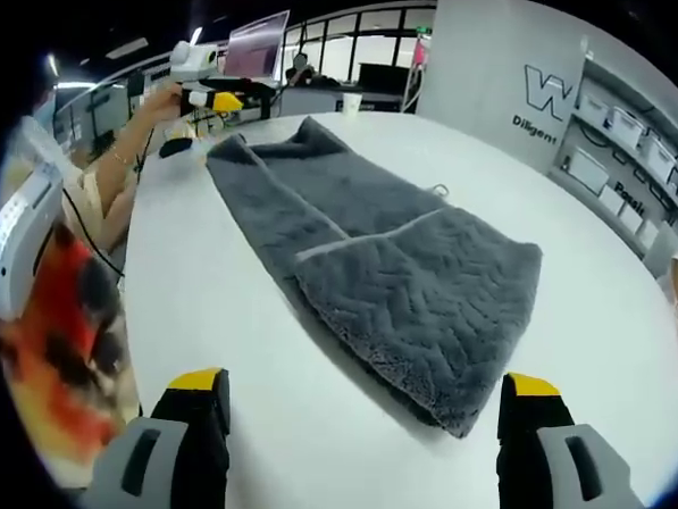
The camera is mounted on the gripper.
Pixel column 187, row 142 lies at roughly 20.0 inches from the camera.
The distance between the lens and pixel column 314, row 414 is 4.9 inches.
A straight line from pixel column 187, row 142 to pixel column 421, row 328 would be 27.2 inches long.
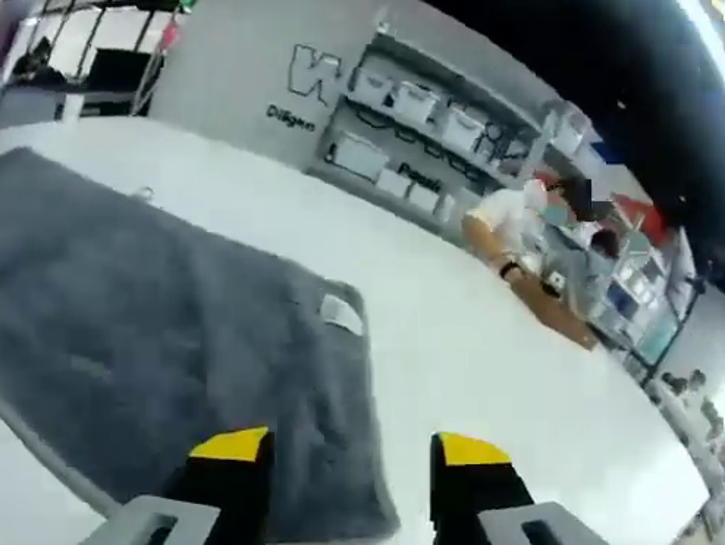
Pixel column 188, row 221 lies at roughly 14.5 inches from the camera.
The distance between the lens and pixel column 540, row 310 is 34.1 inches.
A straight line from pixel column 540, row 310 to pixel column 188, row 221 would be 37.8 inches long.
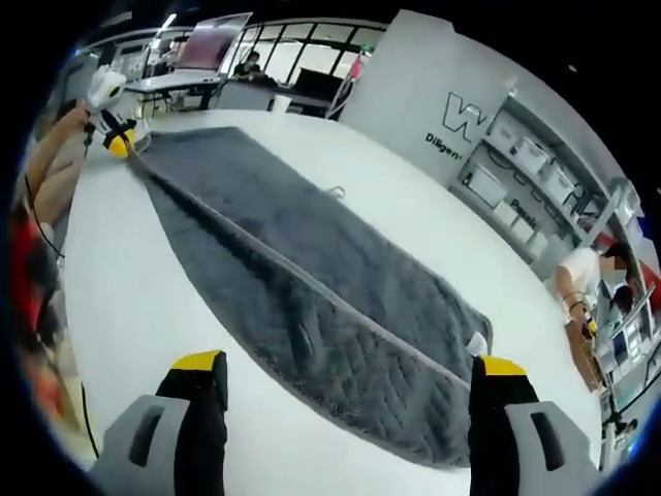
Pixel column 422, row 137 lies at roughly 89.1 inches from the camera.
The distance between the lens and pixel column 308, row 375 is 5.8 inches.
A straight line from pixel column 422, row 137 to pixel column 414, row 145 would be 5.8 inches long.
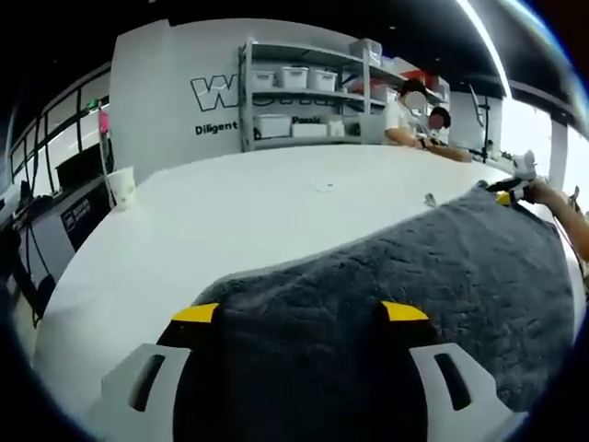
Pixel column 285, row 74 lies at roughly 63.0 inches from the camera.
The distance between the lens and pixel column 323, row 233 is 8.3 inches.
A straight line from pixel column 372, row 125 to pixel column 403, row 135 would be 16.8 inches long.
